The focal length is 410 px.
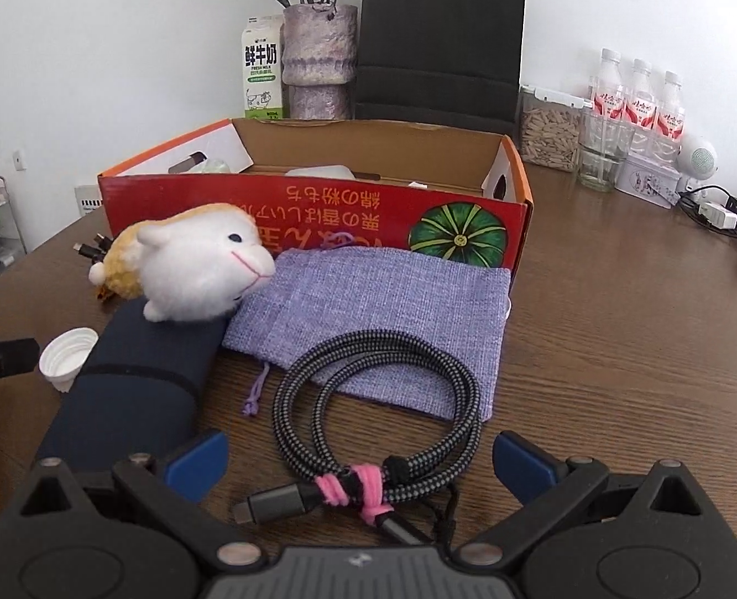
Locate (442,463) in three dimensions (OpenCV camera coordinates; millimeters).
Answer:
(29, 64, 150)

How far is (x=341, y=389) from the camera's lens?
196mm

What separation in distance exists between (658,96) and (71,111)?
1.463 m

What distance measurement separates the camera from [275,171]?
48.8 cm

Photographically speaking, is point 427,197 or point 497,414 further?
point 427,197

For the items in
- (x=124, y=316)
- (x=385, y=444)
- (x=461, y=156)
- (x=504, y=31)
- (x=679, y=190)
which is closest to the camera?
(x=385, y=444)

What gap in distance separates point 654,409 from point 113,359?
28.9cm

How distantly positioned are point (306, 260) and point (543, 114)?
503 millimetres

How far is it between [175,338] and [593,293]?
0.940 feet

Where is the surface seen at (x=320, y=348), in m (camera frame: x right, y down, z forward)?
(-0.023, 0.024, 0.199)

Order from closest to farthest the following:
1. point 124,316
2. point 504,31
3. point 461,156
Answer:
1. point 124,316
2. point 461,156
3. point 504,31

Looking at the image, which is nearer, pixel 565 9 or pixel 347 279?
pixel 347 279

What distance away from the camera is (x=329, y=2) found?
0.542 metres

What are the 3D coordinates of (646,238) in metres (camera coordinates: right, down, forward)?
(0.323, -0.079, 0.397)

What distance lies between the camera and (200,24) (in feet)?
2.311

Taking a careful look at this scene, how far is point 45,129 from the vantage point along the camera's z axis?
0.972 m

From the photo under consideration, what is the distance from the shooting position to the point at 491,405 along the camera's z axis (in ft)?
0.594

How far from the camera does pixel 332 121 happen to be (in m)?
0.441

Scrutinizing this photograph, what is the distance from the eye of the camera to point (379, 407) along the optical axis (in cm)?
18.9

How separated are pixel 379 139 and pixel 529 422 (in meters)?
0.359

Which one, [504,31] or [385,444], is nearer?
[385,444]

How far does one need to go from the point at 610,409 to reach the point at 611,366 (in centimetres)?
3.7

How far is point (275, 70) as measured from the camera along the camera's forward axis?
25.57 inches
